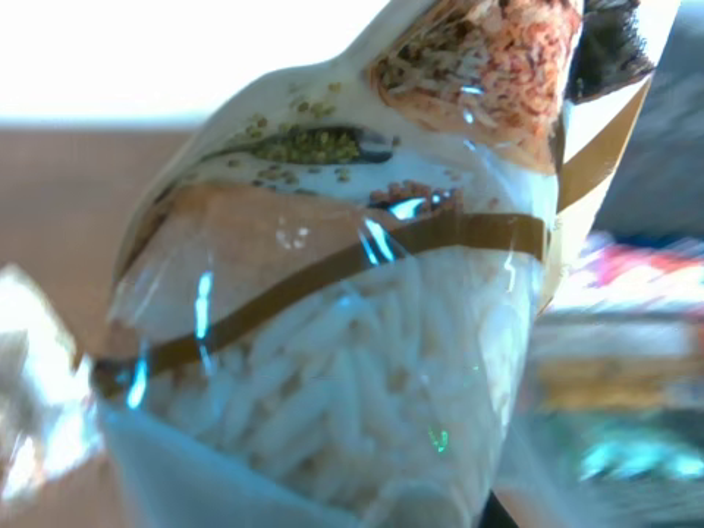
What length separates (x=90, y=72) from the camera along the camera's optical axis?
50.8 cm

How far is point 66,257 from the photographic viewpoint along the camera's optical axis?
0.482 meters

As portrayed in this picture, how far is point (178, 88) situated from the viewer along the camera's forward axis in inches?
21.24

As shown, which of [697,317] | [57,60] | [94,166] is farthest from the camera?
[94,166]

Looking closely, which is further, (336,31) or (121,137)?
(121,137)

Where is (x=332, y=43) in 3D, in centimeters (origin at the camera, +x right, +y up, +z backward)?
(-2.2, 23.5, -50.6)

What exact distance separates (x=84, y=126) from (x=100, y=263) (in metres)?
0.191

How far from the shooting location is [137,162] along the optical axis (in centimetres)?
54.5

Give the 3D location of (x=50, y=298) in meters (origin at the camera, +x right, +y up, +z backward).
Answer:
(-0.304, -0.035, -0.461)

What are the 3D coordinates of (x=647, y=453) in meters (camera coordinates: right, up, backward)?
(0.247, -0.159, -0.409)

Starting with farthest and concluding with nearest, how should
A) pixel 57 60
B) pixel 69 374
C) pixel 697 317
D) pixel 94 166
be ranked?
1. pixel 94 166
2. pixel 57 60
3. pixel 697 317
4. pixel 69 374

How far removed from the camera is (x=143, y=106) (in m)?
0.556

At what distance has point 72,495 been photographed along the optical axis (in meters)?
0.391

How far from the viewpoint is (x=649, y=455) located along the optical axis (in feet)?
1.337

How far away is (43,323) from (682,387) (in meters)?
0.597

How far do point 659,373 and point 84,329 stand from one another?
0.539m

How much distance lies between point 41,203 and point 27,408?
0.231 metres

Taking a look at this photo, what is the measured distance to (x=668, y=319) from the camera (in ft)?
1.497

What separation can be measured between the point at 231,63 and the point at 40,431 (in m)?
0.407

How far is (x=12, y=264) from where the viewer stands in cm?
47.0

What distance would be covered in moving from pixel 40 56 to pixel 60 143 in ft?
0.322

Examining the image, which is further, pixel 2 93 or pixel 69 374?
pixel 2 93

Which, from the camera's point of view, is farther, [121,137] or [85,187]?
[121,137]
